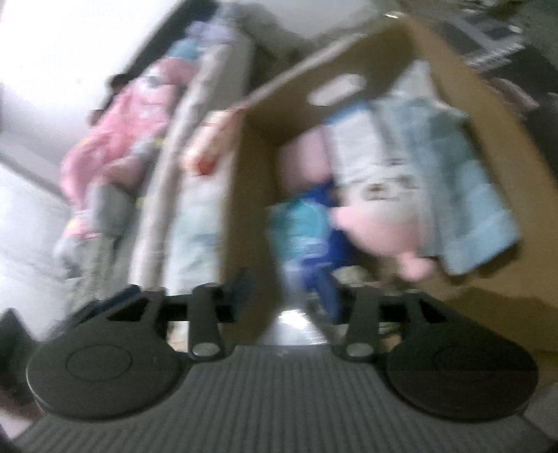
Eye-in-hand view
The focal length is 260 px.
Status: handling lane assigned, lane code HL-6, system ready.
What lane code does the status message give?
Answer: The lane code is HL-6.
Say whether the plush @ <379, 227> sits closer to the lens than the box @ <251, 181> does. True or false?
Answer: true
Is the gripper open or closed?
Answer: The gripper is open, with its two fingers apart.
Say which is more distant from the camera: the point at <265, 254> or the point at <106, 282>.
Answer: the point at <106, 282>
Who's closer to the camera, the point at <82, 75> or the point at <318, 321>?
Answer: the point at <318, 321>
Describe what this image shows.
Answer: A blurry view from above shows a dark gripper over an open brown box of soft-looking colourful items, with more items piled to the left.
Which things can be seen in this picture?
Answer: A brown box holding soft-looking pink, blue and white items, a pile of pink and pale items to the left, and a dark gripper at the bottom edge.
